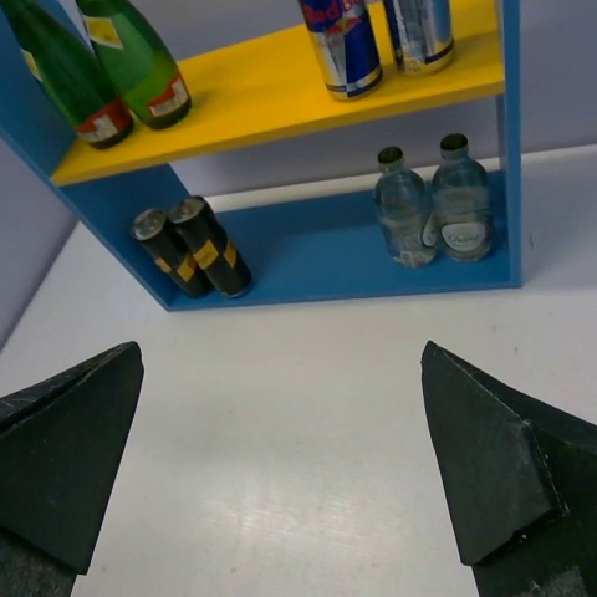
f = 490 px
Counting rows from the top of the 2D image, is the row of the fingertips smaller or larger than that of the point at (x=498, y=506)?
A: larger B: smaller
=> B
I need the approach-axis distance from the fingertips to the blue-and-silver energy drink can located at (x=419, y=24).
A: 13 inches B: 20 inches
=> A
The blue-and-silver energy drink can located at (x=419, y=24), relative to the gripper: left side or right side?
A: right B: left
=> A
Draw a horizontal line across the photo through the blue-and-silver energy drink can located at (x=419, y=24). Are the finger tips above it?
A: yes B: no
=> B
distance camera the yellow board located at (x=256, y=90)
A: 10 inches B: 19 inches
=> B
